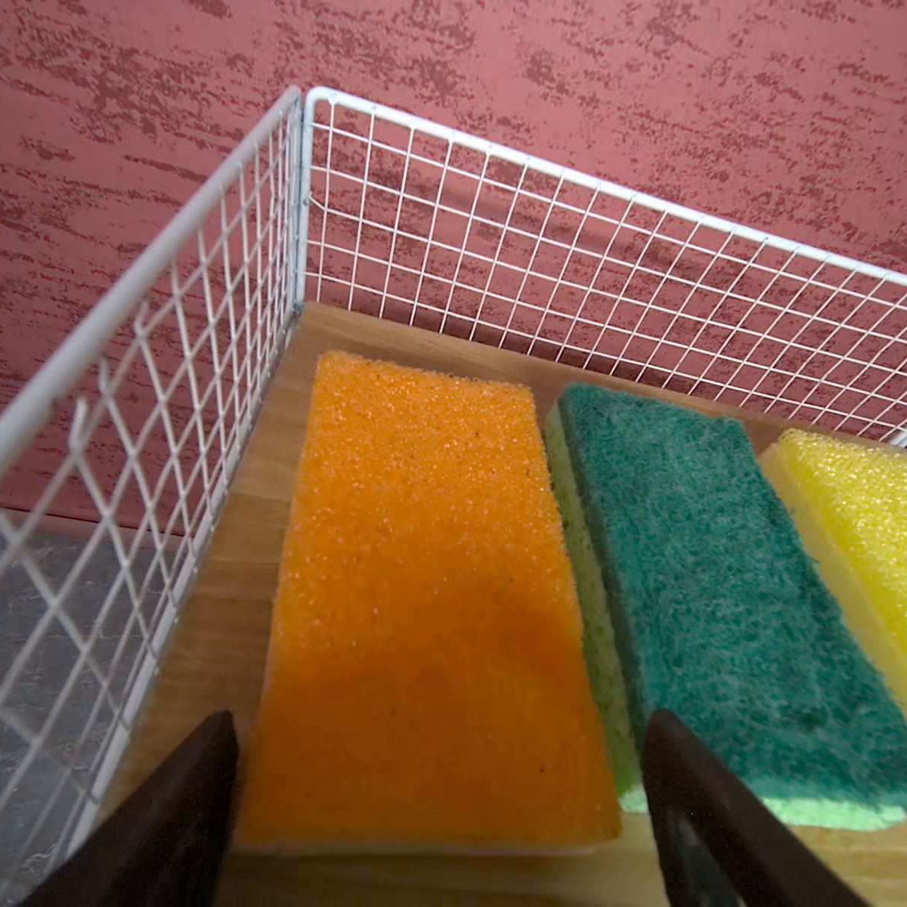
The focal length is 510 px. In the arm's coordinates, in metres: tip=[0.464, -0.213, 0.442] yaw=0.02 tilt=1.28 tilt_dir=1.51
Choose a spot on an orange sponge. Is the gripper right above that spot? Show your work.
Orange sponge: pixel (431, 738)
Spot straight below the gripper: (434, 745)
Offset right in the image ≈ -0.002 m
Offset up in the image ≈ -0.001 m
Image right, in the arm's axes = (cos(yaw), sin(yaw)) = (cos(0.02), sin(0.02)) = (1.000, 0.020)
Image up, in the arm's axes = (-sin(yaw), cos(yaw)) = (-0.020, 1.000)
Move = offset right · image right + offset up · image up = -0.002 · (1.000, 0.020) + (-0.001) · (-0.020, 1.000) = (-0.002, -0.001) m
Target = tip + move = (0.464, -0.213) + (-0.002, -0.001) = (0.462, -0.214) m
Distance to move = √((-0.002)² + (-0.001)²) = 0.002 m
Lined up (within 0.02 m)? 0.002 < 0.02, so yes
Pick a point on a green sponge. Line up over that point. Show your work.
Green sponge: pixel (713, 609)
Spot straight below the gripper: (434, 745)
Offset right in the image ≈ 0.071 m
Offset up in the image ≈ 0.032 m
Image right, in the arm's axes = (cos(yaw), sin(yaw)) = (cos(0.02), sin(0.02)) = (1.000, 0.020)
Image up, in the arm's axes = (-sin(yaw), cos(yaw)) = (-0.020, 1.000)
Move = offset right · image right + offset up · image up = 0.071 · (1.000, 0.020) + 0.032 · (-0.020, 1.000) = (0.070, 0.033) m
Target = tip + move = (0.464, -0.213) + (0.070, 0.033) = (0.534, -0.180) m
Distance to move = √(0.070² + 0.033²) = 0.077 m
Lined up already (within 0.02 m)? 0.077 ≥ 0.02, so no
